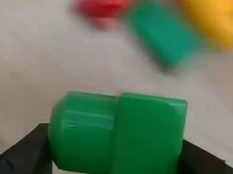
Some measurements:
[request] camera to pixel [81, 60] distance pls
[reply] Roughly 20.8 centimeters.
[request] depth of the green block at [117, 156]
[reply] Roughly 8.1 centimeters.
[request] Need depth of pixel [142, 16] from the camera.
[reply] Roughly 19.7 centimeters.
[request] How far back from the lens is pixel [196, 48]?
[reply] Roughly 20.4 centimeters.
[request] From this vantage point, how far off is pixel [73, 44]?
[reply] Roughly 20.5 centimeters.
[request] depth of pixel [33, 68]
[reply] Roughly 19.9 centimeters.
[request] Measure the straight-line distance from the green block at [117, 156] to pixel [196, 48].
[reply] Roughly 14.2 centimeters.
